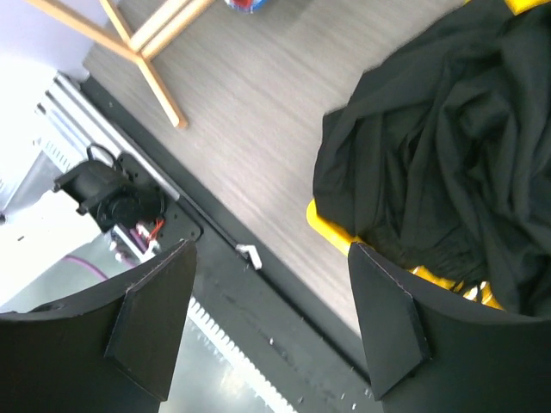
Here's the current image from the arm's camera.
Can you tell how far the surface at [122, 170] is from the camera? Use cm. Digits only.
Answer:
55.5
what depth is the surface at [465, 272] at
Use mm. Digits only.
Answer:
315
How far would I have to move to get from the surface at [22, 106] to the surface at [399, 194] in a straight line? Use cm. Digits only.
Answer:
66.1
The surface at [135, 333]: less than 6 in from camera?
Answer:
yes
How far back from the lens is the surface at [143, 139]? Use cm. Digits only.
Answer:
56.1
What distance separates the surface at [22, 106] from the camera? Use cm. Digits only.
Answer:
60.4
